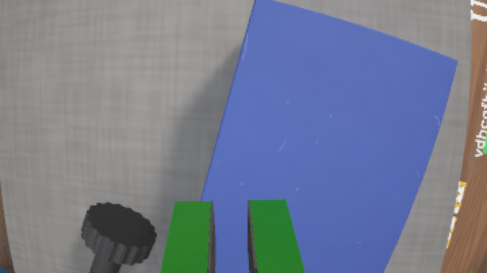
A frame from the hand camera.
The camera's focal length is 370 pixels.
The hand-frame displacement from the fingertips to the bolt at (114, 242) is 67 mm to the left, 53 mm down and 50 mm forward.
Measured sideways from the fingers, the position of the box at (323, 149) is 43 mm to the right.
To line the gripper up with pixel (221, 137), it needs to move 4 mm to the left.
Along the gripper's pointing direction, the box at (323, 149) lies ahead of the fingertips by 37 mm.
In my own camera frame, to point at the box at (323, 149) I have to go up.
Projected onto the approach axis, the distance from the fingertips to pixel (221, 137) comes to 46 mm.
